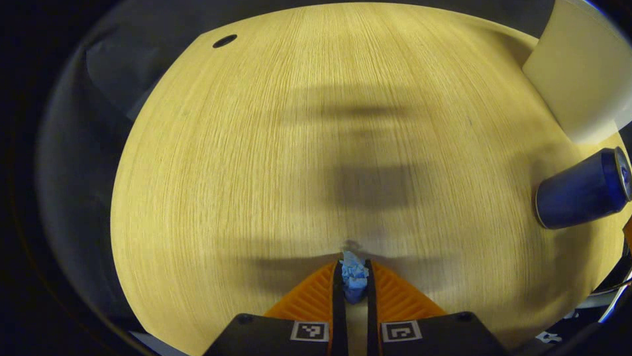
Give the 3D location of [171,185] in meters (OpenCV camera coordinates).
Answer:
(-0.173, 0.012, 0.211)

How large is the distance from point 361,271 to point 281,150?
13.7 cm

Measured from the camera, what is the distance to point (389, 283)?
3.90 inches

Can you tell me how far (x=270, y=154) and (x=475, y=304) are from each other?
9.73 inches

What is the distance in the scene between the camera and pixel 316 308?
3.23 inches

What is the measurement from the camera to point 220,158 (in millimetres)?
208

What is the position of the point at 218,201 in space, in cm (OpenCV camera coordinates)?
(-9.5, 2.6, 19.1)

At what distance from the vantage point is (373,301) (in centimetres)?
8.4

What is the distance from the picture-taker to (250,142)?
8.17 inches

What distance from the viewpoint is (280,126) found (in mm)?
207

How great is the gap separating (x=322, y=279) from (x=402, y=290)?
46 millimetres

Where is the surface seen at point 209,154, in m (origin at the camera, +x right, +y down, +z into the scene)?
(-0.120, -0.028, 0.214)

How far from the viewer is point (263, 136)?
0.21m

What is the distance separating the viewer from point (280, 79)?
23.7 cm

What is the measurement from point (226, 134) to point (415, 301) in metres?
0.24

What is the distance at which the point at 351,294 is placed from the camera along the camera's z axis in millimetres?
104
